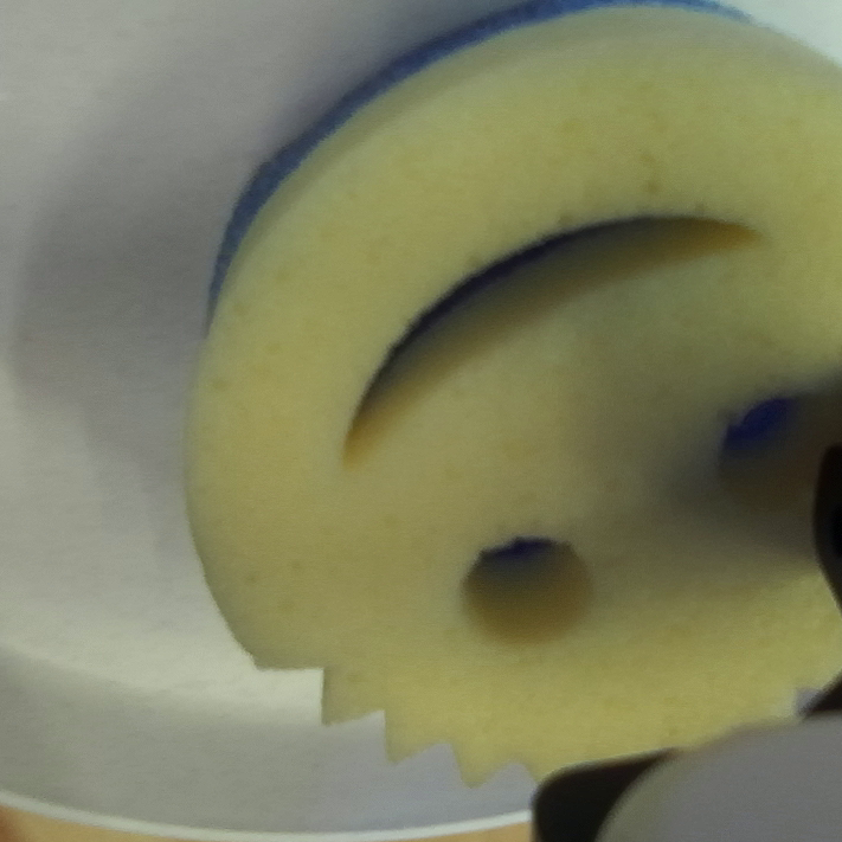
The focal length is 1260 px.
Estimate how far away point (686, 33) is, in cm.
13.1
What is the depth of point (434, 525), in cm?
15.5
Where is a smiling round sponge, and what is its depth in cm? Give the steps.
Position in the image: (584, 259)
Opposite edges: (408, 752), (722, 8)
Span in the image = sqrt((722 - 408)**2 + (752 - 8)**2) = 808 px
Physical span ~ 10.0 cm
Distance from the camera = focal length * physical span / span in the image = 1260 * 10.0 / 808 = 15.6 cm
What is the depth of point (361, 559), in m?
0.155
